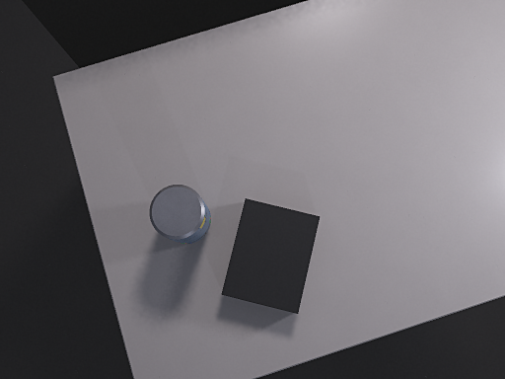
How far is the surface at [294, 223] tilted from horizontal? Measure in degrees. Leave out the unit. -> 0
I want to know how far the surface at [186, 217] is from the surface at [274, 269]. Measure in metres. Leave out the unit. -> 0.16
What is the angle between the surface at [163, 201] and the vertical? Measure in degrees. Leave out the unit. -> 90
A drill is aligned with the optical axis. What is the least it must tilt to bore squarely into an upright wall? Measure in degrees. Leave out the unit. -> 81
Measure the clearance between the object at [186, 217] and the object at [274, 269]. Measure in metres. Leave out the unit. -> 0.04
